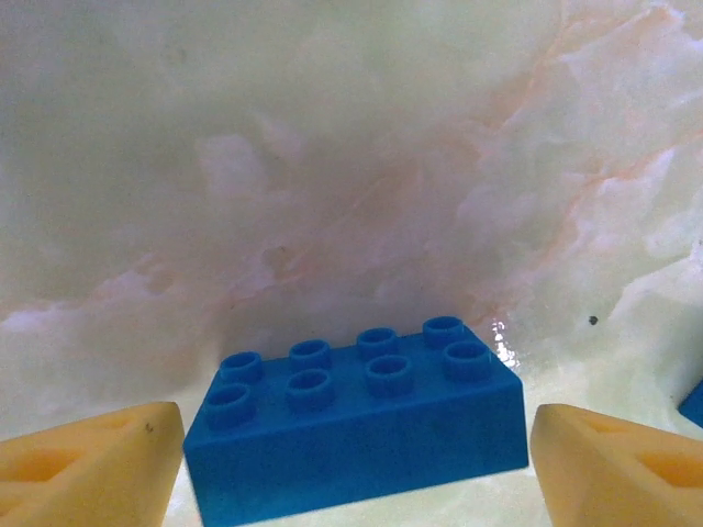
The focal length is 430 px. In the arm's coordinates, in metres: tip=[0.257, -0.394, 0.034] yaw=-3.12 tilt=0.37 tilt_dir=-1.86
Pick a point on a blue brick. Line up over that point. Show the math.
Blue brick: at (352, 423)
Going straight down, the gripper lands at: (356, 398)
Offset right in the picture ≈ -0.003 m
Offset up in the picture ≈ 0.004 m
Picture right, in the arm's axes = (cos(yaw), sin(yaw)) = (cos(-3.12), sin(-3.12)) = (-1.000, -0.022)
Picture up, in the arm's axes = (-sin(yaw), cos(yaw)) = (0.022, -1.000)
Move = offset right · picture right + offset up · picture up = -0.003 · (-1.000, -0.022) + 0.004 · (0.022, -1.000) = (0.003, -0.004) m
Goal = tip + move = (0.257, -0.394) + (0.003, -0.004) = (0.260, -0.398) m
Distance to move = √(0.003² + (-0.004)²) = 0.005 m
Lined up before moving (within 0.02 m)? 0.005 < 0.02, so yes
